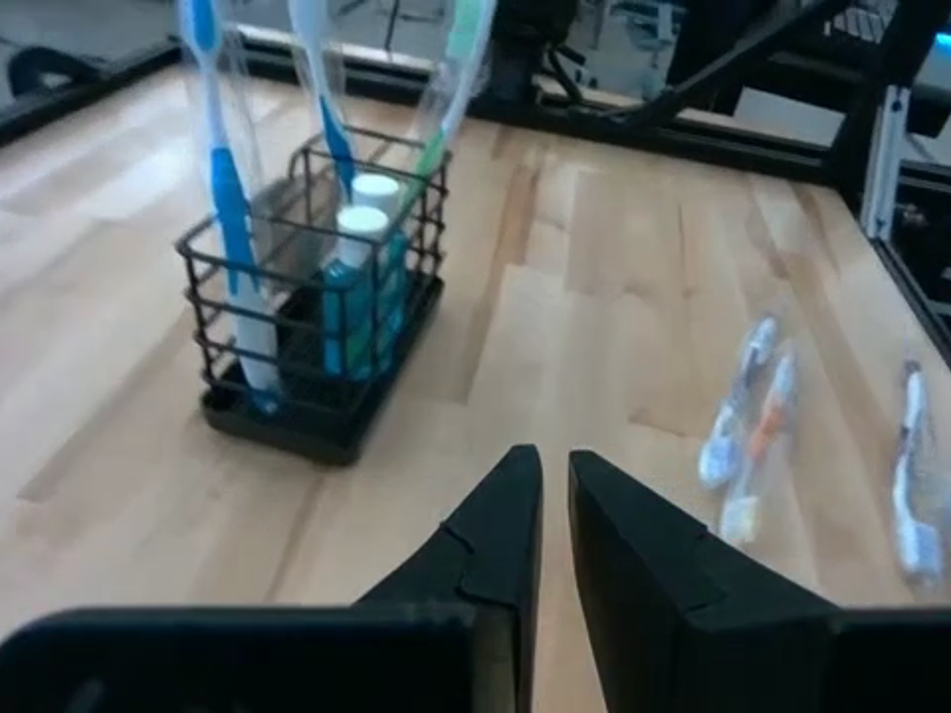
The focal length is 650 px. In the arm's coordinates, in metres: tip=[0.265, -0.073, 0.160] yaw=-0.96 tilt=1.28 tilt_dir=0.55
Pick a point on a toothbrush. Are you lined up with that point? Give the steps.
Toothbrush: at (224, 187)
Going straight down, the gripper lands: below the picture
Error right in the picture ~ -0.115 m
Error up in the picture ~ 0.174 m
Picture right, in the arm's axes = (cos(yaw), sin(yaw)) = (cos(-0.96), sin(-0.96)) = (0.574, -0.819)
Picture up, in the arm's axes = (-sin(yaw), cos(yaw)) = (0.819, 0.574)
Move = error right * picture right + error up * picture up = -0.115 * (0.574, -0.819) + 0.174 * (0.819, 0.574) = (0.076, 0.194) m
Goal = tip + move = (0.265, -0.073) + (0.076, 0.194) = (0.341, 0.121) m
Distance to move = sqrt(0.076**2 + 0.194**2) = 0.208 m
Lined up (within 0.02 m)? 0.208 >= 0.02, so no
